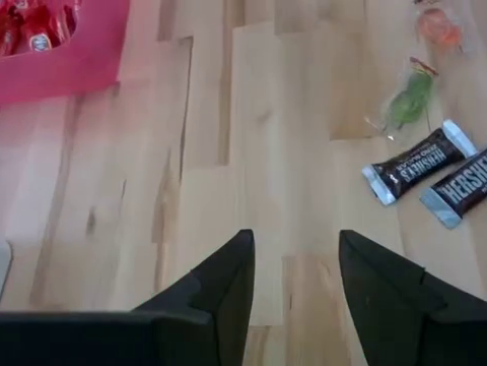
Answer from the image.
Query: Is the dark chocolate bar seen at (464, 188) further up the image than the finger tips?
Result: Yes
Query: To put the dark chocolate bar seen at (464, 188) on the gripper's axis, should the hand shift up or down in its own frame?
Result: Down
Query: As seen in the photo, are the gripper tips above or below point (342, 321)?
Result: Above
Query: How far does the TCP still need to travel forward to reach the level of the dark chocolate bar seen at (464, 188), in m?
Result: 0.121 meters
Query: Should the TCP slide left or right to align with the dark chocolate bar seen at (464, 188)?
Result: Right
